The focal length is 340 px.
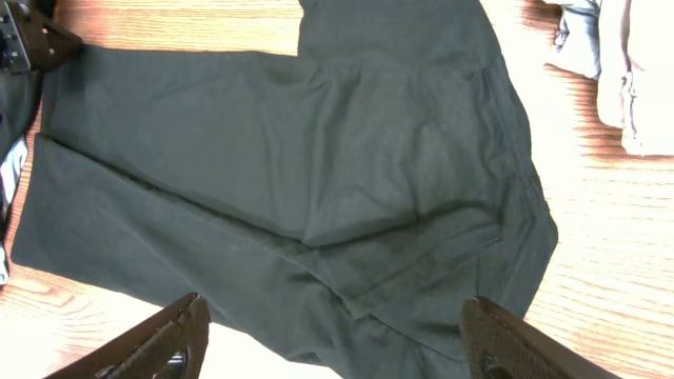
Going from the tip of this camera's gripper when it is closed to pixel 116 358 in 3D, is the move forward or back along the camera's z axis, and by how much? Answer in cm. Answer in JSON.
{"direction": "back", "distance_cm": 3.5}

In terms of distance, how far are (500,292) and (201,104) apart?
1.198ft

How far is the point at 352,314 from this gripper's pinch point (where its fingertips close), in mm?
265

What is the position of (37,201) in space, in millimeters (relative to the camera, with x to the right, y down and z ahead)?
(-406, 18, 463)

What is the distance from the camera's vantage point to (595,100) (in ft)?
0.929

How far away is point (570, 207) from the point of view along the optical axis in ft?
0.950

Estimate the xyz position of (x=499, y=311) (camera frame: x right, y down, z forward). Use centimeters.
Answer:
(3.8, 2.9, 7.9)

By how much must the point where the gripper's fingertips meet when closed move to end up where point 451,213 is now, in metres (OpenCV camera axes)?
(0.109, -0.012, 0.222)

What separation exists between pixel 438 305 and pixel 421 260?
0.146 feet

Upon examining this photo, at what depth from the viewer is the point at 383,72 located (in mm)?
332

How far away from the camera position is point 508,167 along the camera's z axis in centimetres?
30.2

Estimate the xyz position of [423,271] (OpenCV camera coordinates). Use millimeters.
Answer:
(85, 78, 323)

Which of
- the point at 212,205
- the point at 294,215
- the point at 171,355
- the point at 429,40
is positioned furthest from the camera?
the point at 212,205

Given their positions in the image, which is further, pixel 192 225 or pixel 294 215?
pixel 192 225

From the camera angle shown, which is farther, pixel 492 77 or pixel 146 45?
pixel 146 45

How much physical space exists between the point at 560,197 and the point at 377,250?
0.167 metres

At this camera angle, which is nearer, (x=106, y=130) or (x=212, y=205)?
(x=212, y=205)

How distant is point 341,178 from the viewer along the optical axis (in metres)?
0.345

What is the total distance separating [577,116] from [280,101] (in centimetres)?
27.5

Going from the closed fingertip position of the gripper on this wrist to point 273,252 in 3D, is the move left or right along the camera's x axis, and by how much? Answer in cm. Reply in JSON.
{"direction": "left", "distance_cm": 6.5}

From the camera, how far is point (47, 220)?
1.503 feet

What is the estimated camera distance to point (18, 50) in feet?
1.131

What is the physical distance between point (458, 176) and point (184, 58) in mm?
330

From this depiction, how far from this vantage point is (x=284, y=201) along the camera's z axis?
1.189ft

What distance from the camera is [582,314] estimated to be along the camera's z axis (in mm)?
288

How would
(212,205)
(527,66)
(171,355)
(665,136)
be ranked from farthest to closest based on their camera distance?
(212,205) > (527,66) > (665,136) > (171,355)

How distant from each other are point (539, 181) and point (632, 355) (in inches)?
6.24
